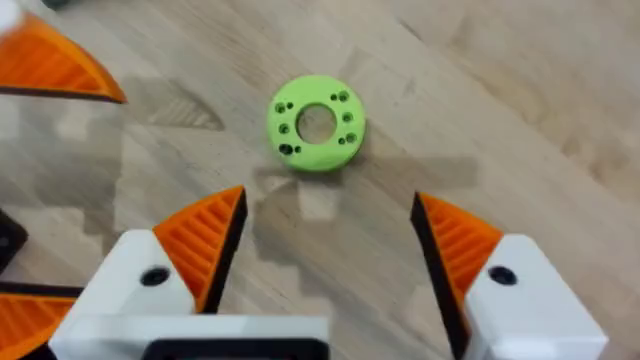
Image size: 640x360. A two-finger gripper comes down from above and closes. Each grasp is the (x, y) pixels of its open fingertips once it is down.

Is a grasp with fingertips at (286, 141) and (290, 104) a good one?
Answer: No

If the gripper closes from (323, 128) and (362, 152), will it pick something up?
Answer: Yes

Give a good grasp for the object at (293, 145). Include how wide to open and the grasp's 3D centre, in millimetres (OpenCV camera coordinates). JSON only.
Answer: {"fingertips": [[258, 127], [313, 125]], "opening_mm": 51, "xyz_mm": [-35, -45, 339]}

